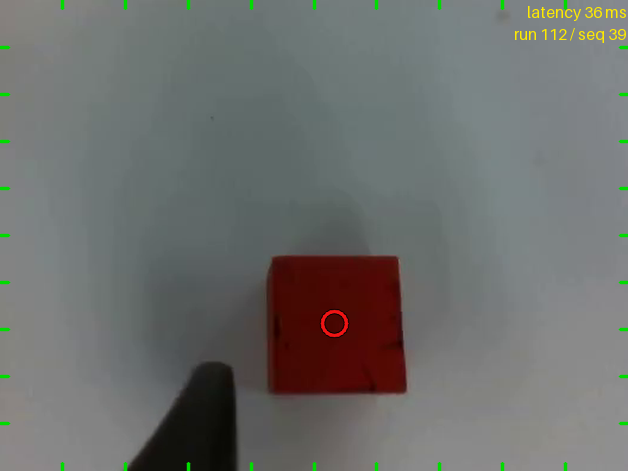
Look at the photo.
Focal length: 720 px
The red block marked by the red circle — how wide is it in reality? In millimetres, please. 48 millimeters
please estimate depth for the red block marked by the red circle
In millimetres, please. 264 millimeters
